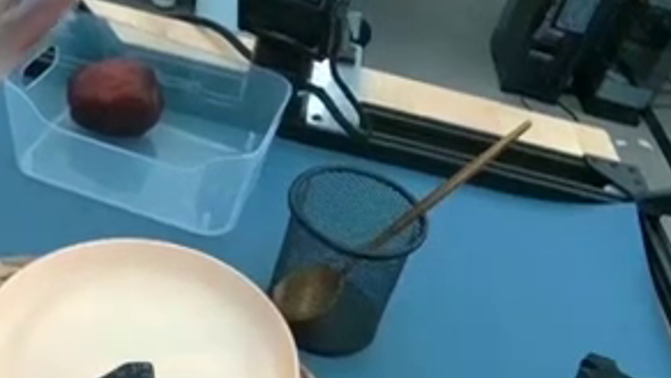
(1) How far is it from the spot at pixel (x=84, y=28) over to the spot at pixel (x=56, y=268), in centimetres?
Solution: I get 24 cm.
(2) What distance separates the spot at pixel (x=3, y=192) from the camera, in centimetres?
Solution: Around 53 cm.
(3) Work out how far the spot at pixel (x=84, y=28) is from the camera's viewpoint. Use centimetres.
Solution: Looks like 60 cm.
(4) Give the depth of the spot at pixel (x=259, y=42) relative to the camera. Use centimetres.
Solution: The depth is 66 cm.
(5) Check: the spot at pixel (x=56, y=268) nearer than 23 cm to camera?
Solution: No
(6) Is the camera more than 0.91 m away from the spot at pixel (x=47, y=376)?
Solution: No
